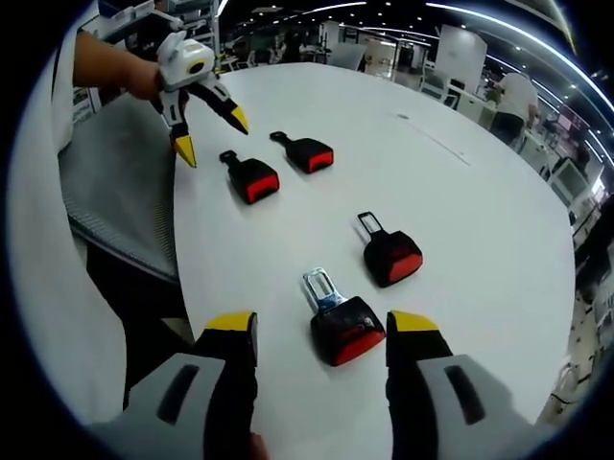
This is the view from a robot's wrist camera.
> I need to know: is the spot at pixel 282,91 over 86 cm from the camera? True or false?
false
> Tell me the distance between the camera and the spot at pixel 344,193. Report lengths in cm. Number only.
27.6
> How long would a straight line from the spot at pixel 282,91 to the spot at pixel 374,347 be? Report lengths in cm. Number only.
74.1
> Find the distance between the spot at pixel 374,347 and the camera. Report lengths in cm. Number only.
15.1
> Estimate the camera's range to the spot at pixel 150,267. Report lengths in cm. Number only.
16.3
> Give the depth of the spot at pixel 228,285 relative to the camera. Report lengths in cm. Number only.
18.2
